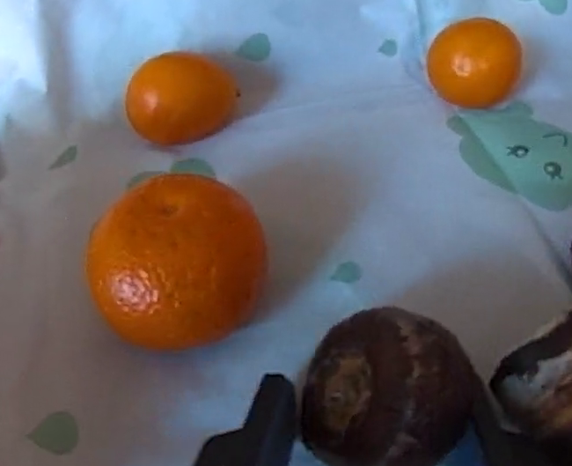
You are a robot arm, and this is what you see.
<question>Between the large orange seen at 177,260 and the cloud-print worktop seen at 351,200, which is at greater depth?</question>
<answer>I'd go with the cloud-print worktop.</answer>
<question>What distance separates the spot at pixel 299,131 from the camera? No need to be exact.</question>
<answer>Depth: 20cm.</answer>
<question>How far is the spot at pixel 275,426 from me, looking through this camera? No need to be exact.</question>
<answer>Its depth is about 10cm.</answer>
<question>In terms of distance to the camera, which is greater: the spot at pixel 440,224 or the spot at pixel 135,172?</question>
<answer>The more distant is the spot at pixel 135,172.</answer>
<question>Identify whichever of the spot at pixel 124,109 and the spot at pixel 354,401 lies farther from the camera.</question>
<answer>the spot at pixel 124,109</answer>
